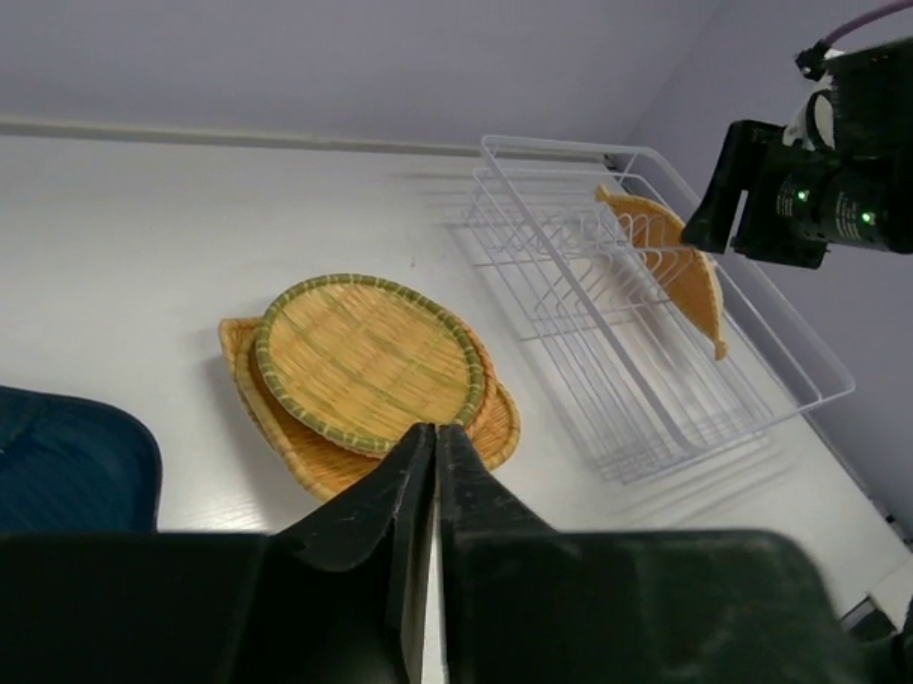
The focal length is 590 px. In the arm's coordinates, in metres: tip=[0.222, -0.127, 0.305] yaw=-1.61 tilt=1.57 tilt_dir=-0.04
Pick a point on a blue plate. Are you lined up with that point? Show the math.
Blue plate: at (59, 465)
Spot straight below the gripper: (270, 676)
Gap right in the image ~ -0.156 m
Gap up in the image ~ 0.107 m
Image right, in the arm's axes = (cos(yaw), sin(yaw)) = (cos(-1.61), sin(-1.61)) = (-0.039, -0.999)
Image up, in the arm's axes = (-sin(yaw), cos(yaw)) = (0.999, -0.039)
Move = gap right * image right + gap up * image up = -0.156 * (-0.039, -0.999) + 0.107 * (0.999, -0.039) = (0.113, 0.152) m
Target = tip + move = (0.222, -0.127) + (0.113, 0.152) = (0.335, 0.025) m
Distance to move = sqrt(0.113**2 + 0.152**2) = 0.189 m
Lined up (within 0.02 m)? 0.189 >= 0.02, so no
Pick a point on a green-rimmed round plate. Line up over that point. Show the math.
Green-rimmed round plate: at (364, 360)
Spot straight below the gripper: (270, 676)
Gap right in the image ~ 0.023 m
Gap up in the image ~ 0.220 m
Image right, in the arm's axes = (cos(yaw), sin(yaw)) = (cos(-1.61), sin(-1.61)) = (-0.039, -0.999)
Image up, in the arm's axes = (-sin(yaw), cos(yaw)) = (0.999, -0.039)
Move = gap right * image right + gap up * image up = 0.023 * (-0.039, -0.999) + 0.220 * (0.999, -0.039) = (0.219, -0.032) m
Target = tip + move = (0.222, -0.127) + (0.219, -0.032) = (0.441, -0.159) m
Distance to move = sqrt(0.219**2 + (-0.032)**2) = 0.221 m
Already lined up (within 0.02 m)? 0.221 >= 0.02, so no
